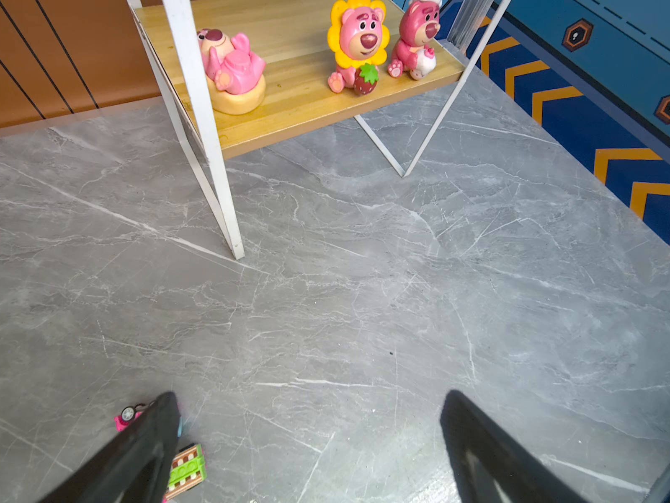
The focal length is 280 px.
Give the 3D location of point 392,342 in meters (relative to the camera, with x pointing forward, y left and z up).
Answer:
(0.338, -0.065, -0.099)

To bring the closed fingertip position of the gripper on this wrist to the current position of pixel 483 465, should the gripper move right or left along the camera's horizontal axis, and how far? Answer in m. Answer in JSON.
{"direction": "right", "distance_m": 0.048}

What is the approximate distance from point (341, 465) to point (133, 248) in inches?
12.54

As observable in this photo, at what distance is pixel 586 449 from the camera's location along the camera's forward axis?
1.098ft

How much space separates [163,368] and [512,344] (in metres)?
0.403

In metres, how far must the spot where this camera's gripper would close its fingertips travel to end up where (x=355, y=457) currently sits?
0.233

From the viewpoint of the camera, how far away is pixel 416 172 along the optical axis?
0.466 metres

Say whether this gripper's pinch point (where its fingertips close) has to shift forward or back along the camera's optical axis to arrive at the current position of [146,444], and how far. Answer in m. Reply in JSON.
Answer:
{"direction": "back", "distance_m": 0.022}

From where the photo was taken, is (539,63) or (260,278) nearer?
(260,278)

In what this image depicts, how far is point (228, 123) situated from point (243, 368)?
0.223m

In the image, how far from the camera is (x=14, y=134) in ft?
1.171

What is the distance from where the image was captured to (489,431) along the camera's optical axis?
78mm

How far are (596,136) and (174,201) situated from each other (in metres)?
0.765

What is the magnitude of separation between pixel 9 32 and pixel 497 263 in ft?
2.256

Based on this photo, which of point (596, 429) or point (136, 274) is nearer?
point (136, 274)

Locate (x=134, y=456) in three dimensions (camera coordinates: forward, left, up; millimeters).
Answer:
(68, 50, -48)

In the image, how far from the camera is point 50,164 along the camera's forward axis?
0.341 m

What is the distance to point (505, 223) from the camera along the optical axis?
17.91 inches

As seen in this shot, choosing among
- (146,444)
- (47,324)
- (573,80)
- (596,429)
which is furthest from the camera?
(573,80)

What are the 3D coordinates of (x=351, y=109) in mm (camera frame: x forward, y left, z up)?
(254, -14, 120)

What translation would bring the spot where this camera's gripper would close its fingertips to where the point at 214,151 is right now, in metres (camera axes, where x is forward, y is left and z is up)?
(0.102, 0.080, 0.117)

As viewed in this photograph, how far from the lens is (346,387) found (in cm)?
30.5

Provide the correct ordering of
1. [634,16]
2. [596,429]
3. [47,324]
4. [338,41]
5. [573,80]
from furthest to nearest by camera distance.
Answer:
[573,80] > [634,16] > [596,429] > [47,324] > [338,41]

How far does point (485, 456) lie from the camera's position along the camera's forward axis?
7.8cm

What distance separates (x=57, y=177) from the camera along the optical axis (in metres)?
0.335

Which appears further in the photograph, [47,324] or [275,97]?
[47,324]

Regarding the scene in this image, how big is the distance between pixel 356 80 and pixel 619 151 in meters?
0.608
